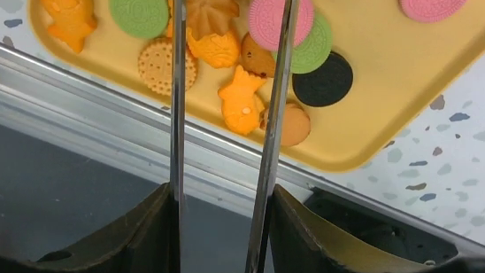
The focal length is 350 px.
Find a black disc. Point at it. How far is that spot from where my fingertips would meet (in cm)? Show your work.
Where the fingertips would meet: pixel (221, 192), depth ~ 14.9 cm
Black disc: pixel (320, 87), depth ~ 27.1 cm
Forward = object depth - fingertip depth = 27.1 - 14.9 = 12.2 cm
Right of the fingertips ~ 7.6 cm
Down from the fingertips ~ -6.7 cm
Total distance = sqrt(forward**2 + right**2 + down**2) = sqrt(12.2**2 + 7.6**2 + (-6.7)**2) = 15.9 cm
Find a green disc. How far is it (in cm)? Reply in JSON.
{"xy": [138, 2], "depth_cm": 24.4}
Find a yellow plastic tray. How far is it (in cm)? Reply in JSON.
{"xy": [404, 60], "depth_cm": 26.3}
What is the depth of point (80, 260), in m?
0.069
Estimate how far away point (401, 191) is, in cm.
36.3
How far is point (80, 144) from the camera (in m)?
0.349
